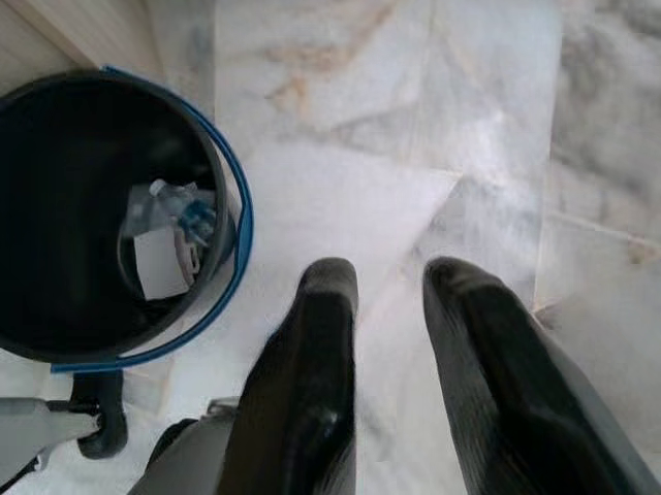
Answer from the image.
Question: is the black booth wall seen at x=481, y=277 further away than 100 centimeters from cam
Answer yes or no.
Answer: not in this picture

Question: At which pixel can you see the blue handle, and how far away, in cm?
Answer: x=243, y=222, 50.2 centimeters

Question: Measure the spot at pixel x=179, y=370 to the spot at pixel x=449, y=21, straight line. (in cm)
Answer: 73.4 centimeters

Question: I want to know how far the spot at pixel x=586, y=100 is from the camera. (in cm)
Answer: 68.9 centimeters

